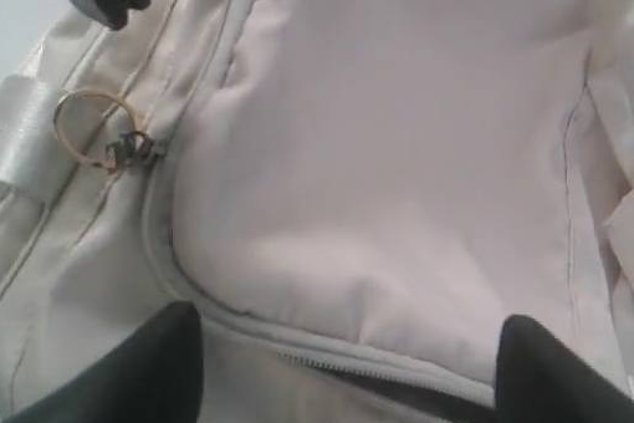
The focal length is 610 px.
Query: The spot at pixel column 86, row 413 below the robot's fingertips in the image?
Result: Yep
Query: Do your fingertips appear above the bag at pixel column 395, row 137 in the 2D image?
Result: Nope
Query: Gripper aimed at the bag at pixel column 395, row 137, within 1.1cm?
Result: Nope
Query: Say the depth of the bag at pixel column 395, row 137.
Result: About 28.0cm
